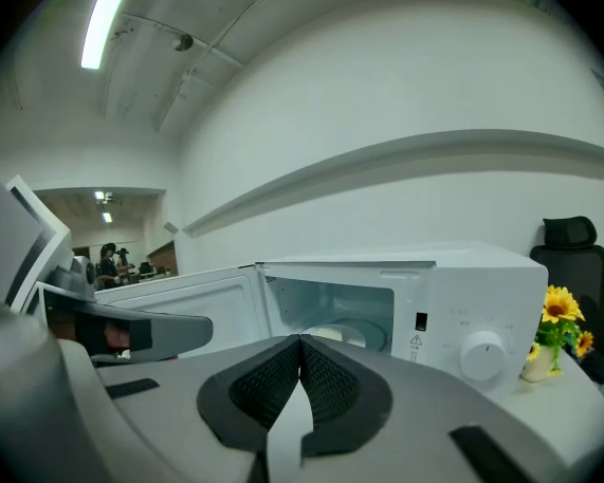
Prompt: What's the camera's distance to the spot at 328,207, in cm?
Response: 101.0 cm

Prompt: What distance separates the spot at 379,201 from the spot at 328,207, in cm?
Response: 31.3 cm

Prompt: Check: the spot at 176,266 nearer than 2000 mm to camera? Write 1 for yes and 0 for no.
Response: 0

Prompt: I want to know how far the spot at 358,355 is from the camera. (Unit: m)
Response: 0.073 m

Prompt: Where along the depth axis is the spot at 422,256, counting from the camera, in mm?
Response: 139 mm

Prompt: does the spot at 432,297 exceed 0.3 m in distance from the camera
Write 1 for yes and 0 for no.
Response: 0

